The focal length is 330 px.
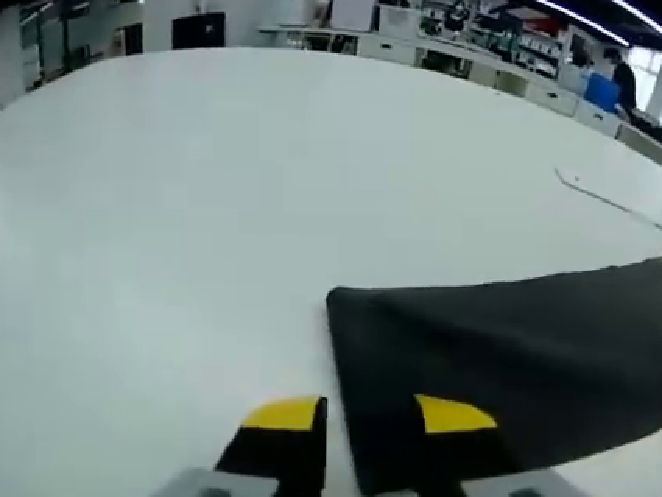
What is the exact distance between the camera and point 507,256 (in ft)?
0.71

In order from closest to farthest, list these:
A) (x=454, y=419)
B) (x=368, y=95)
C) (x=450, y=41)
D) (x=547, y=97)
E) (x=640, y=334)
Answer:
1. (x=454, y=419)
2. (x=640, y=334)
3. (x=368, y=95)
4. (x=547, y=97)
5. (x=450, y=41)

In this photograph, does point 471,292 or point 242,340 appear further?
point 471,292

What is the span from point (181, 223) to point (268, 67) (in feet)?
1.85

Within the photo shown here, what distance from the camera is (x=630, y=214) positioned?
31.1 cm

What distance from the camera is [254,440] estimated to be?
81 millimetres

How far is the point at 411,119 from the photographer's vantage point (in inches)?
16.68

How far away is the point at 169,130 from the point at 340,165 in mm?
228

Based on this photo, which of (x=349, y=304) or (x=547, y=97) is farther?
(x=547, y=97)

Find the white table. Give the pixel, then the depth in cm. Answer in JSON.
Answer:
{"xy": [131, 236], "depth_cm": 20.5}

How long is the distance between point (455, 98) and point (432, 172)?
0.37 metres

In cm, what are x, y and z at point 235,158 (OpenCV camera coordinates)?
(-9.1, -8.5, 29.5)

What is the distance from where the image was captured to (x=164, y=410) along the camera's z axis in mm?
121

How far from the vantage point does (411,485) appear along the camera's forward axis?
0.333 ft

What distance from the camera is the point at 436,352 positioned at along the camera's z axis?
0.477ft

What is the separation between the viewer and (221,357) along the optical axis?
14.6cm

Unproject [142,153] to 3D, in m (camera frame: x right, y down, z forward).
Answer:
(-0.205, -0.102, 0.302)

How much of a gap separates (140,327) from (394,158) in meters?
0.27
